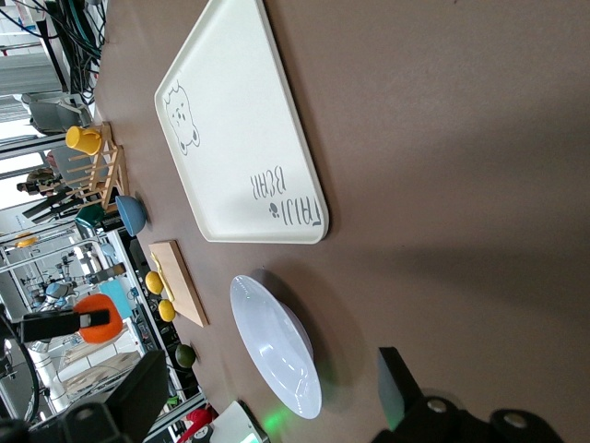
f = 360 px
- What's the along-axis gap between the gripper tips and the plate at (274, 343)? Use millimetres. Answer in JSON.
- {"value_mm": 377}
